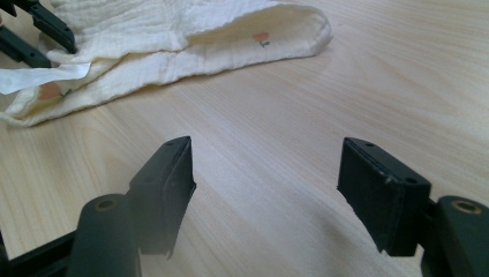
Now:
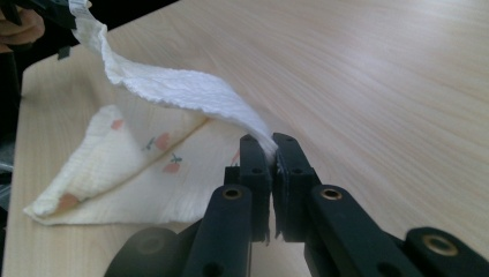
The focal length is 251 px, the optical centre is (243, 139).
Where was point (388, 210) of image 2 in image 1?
[362, 47]
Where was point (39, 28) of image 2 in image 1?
out of view
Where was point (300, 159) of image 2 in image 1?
on the gripper
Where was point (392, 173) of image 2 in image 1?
[361, 23]
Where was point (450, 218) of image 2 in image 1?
[412, 42]
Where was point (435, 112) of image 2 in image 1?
out of view
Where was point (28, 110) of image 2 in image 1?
out of view
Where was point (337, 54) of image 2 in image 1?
out of view
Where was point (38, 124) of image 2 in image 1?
out of view
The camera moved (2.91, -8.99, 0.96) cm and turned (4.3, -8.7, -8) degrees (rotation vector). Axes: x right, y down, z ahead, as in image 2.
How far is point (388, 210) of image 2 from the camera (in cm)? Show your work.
Match in image 1: (362, 47)
Lens distortion: small
With the camera's turn undone = (362, 47) rotated by (-4.3, 8.7, 8) degrees = (421, 82)
Shift in y = 82 − 210 = -128 px
Pixels from centre = 82 − 139 = -57 px
Depth = (focal length × move down − pixels from centre × move ahead) ÷ shift = (251 × (-8.99) − (-57) × 0.96) ÷ (-128) = (-2256.49 − (-54.72)) ÷ (-128) = -2201.77 ÷ (-128) = 17.2 cm
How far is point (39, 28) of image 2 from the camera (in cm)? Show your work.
Match in image 1: out of view, so can't triangulate
Depth by eye ≈ 28.6 cm
